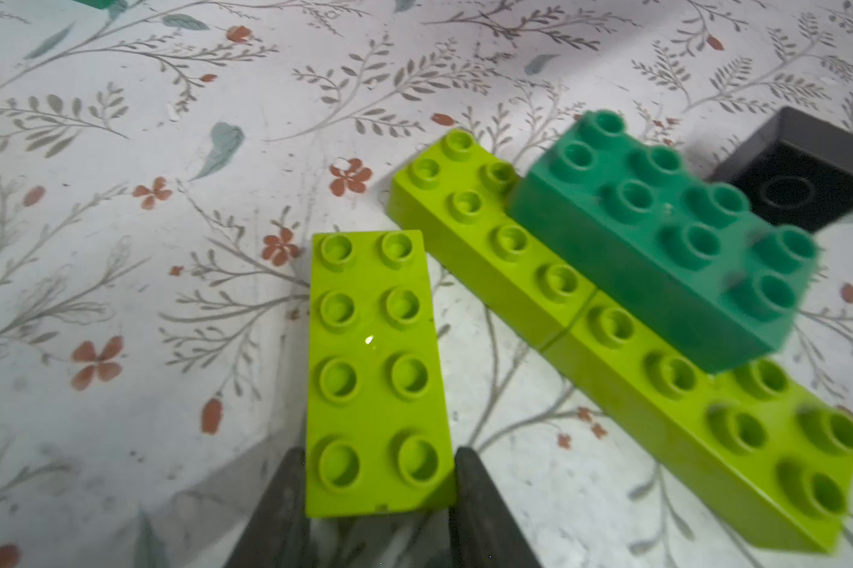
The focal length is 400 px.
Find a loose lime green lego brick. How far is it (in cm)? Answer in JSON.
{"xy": [377, 371], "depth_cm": 9.5}
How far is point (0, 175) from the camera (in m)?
0.135
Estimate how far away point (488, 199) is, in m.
0.118
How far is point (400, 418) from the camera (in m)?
0.090
